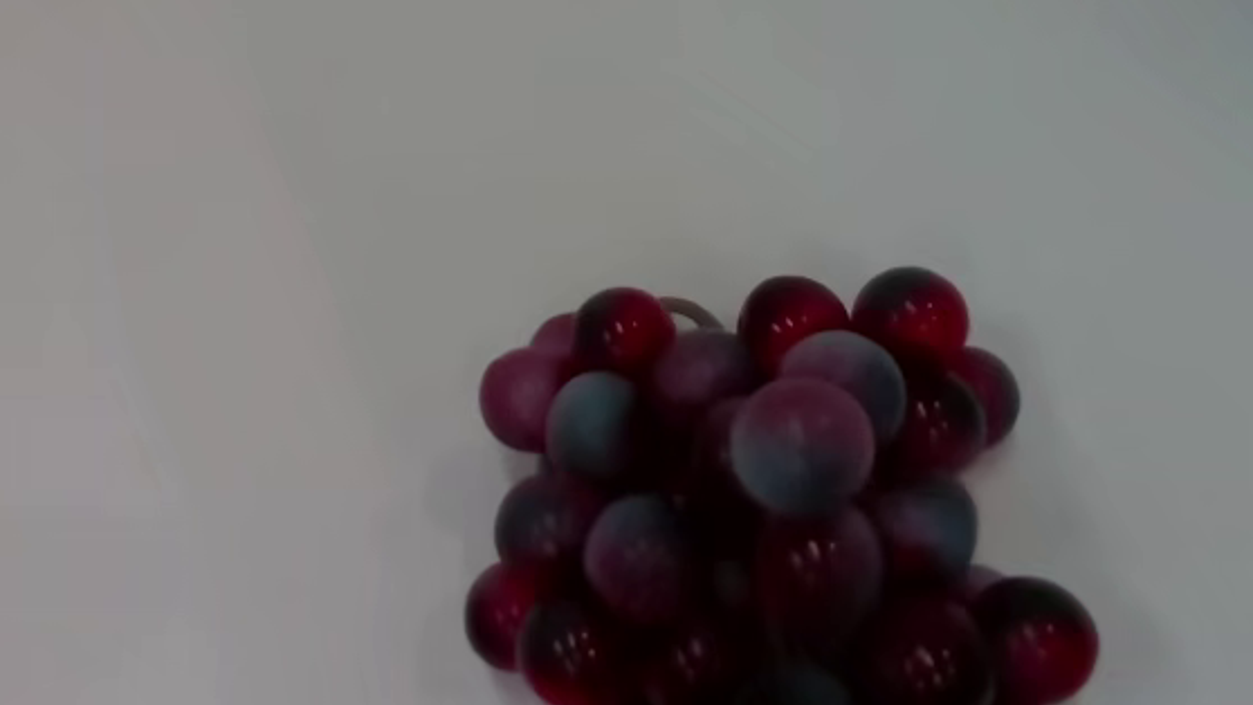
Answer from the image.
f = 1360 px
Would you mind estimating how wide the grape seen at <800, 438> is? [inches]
The estimated width of the grape seen at <800, 438> is 0.8 inches.
